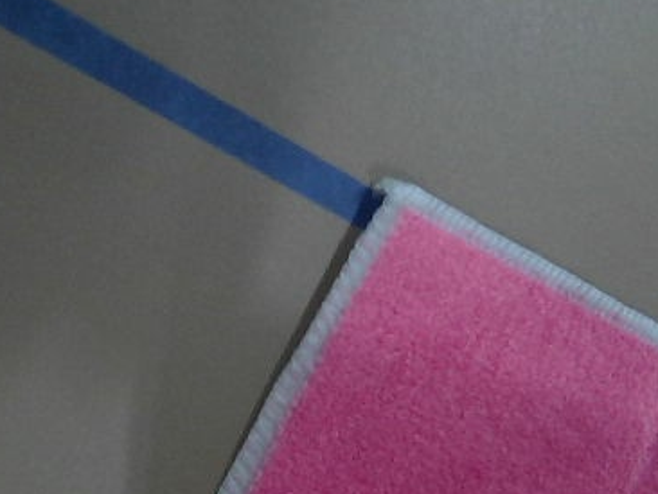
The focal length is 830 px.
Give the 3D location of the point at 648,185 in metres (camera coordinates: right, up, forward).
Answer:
(0.090, 0.017, 0.237)

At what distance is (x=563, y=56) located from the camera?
0.736 ft

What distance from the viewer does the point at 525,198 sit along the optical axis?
225 millimetres

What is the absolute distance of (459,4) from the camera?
214 mm

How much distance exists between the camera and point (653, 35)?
0.763 ft

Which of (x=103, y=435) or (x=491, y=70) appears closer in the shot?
(x=103, y=435)

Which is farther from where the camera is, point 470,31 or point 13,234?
point 470,31

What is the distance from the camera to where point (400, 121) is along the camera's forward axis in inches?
8.33

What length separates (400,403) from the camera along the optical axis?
0.709 feet

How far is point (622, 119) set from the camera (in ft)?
0.761

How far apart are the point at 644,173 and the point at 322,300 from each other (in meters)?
0.100

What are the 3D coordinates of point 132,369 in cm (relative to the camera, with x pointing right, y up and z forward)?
(-4.7, -2.9, 19.6)

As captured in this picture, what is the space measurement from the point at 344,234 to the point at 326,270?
0.40 inches

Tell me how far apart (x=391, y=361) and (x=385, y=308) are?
0.014 metres

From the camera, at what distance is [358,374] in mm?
212

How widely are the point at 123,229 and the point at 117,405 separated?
0.042m

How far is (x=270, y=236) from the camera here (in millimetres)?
204

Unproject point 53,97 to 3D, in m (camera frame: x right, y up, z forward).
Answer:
(-0.061, 0.033, 0.185)

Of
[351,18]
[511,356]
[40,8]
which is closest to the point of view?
[40,8]

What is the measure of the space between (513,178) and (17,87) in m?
0.125

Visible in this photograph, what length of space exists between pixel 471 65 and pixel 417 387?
0.276 ft

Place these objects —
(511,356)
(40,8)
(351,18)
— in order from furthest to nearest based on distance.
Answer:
(511,356)
(351,18)
(40,8)

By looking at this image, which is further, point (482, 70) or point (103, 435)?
point (482, 70)
